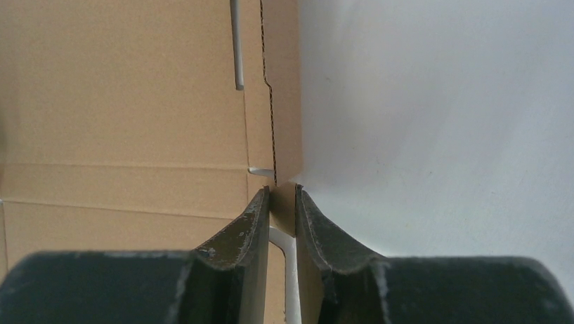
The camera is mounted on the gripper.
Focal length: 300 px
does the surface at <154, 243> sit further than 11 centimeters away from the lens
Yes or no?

yes

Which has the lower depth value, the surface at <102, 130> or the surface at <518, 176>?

the surface at <518, 176>

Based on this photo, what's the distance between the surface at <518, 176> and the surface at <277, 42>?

~12.3 centimeters

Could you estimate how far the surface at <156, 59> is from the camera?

~16.4 centimeters

